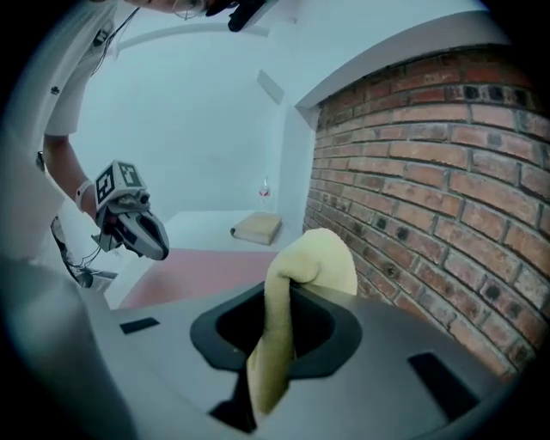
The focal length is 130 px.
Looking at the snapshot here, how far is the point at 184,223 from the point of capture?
0.562 metres

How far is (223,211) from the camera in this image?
749 millimetres

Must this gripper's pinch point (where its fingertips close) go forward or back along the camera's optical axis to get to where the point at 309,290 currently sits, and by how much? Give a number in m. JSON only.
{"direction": "back", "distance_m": 0.019}

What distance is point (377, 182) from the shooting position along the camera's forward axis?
36.5 centimetres

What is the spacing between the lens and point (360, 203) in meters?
0.439

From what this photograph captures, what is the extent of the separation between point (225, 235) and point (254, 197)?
0.387 meters

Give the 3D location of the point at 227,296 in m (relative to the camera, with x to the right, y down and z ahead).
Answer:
(-0.033, 0.051, 0.075)

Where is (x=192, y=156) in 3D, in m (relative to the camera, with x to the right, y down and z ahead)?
(-0.527, -0.387, 0.691)

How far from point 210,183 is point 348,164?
2.514ft

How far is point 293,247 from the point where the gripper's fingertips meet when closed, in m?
0.036

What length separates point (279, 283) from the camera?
0.090 metres

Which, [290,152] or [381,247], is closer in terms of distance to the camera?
[381,247]

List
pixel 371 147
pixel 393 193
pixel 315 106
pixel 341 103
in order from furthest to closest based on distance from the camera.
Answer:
1. pixel 315 106
2. pixel 341 103
3. pixel 371 147
4. pixel 393 193

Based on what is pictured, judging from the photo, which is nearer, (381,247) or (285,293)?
(285,293)

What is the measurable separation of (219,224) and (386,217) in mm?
665

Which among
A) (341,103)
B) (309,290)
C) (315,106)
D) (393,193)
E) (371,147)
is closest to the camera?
(309,290)

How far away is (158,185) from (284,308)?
1.031 meters

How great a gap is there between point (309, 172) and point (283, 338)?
0.815 m

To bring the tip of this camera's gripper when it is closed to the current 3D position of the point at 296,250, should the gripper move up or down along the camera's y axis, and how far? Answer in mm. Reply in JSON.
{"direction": "up", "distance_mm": 27}

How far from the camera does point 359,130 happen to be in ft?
1.324

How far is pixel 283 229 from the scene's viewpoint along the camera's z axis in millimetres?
591

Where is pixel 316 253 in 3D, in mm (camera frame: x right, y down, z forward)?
(33, 29, 105)

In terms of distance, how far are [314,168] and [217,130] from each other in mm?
643

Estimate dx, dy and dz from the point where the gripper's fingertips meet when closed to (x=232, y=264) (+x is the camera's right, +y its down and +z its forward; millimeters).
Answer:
(-96, 52, 177)

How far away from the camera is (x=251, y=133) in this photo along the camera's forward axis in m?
0.732

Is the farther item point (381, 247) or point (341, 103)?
point (341, 103)

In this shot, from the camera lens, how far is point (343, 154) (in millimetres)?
506
